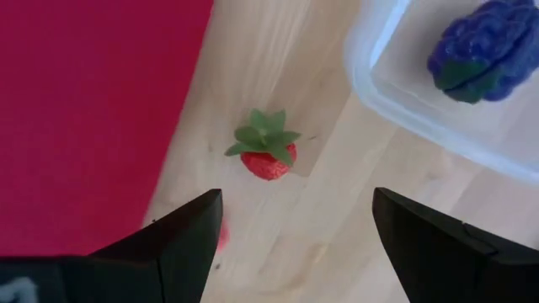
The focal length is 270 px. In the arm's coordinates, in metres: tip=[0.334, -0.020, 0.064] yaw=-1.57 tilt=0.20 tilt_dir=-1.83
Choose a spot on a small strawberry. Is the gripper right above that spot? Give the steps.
Small strawberry: at (264, 146)
Spot straight below the gripper: (273, 153)
Gap right in the picture ≈ -0.005 m
Gap up in the picture ≈ 0.002 m
Picture right, in the arm's axes = (cos(yaw), sin(yaw)) = (cos(-1.57), sin(-1.57)) = (0.001, -1.000)
Picture up, in the arm's axes = (-sin(yaw), cos(yaw)) = (1.000, 0.001)
Move = gap right × picture right + gap up × picture up = -0.005 × (0.001, -1.000) + 0.002 × (1.000, 0.001) = (0.002, 0.005) m
Target = tip + move = (0.334, -0.020) + (0.002, 0.005) = (0.336, -0.015) m
Distance to move = √(0.002² + 0.005²) = 0.005 m
Lined up (within 0.02 m)? 0.005 < 0.02, so yes
